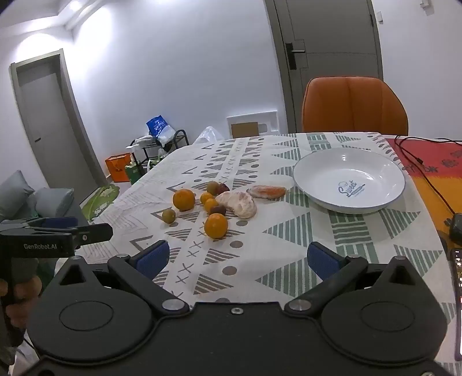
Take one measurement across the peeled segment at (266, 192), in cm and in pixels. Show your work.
True span ≈ 7.2 cm
Opposite edges: (246, 191), (285, 193)
Span in the image = sqrt((285 - 246)^2 + (193 - 191)^2) = 39 px
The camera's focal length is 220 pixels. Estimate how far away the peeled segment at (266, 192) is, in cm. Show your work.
Distance from the camera = focal length * true span / span in the image = 220 * 7.2 / 39 = 40.6 cm
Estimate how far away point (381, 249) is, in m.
0.23
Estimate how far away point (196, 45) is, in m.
1.57
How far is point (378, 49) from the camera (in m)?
1.17
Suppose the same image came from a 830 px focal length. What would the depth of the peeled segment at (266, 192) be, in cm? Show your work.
Distance from the camera = focal length * true span / span in the image = 830 * 7.2 / 39 = 153.2 cm
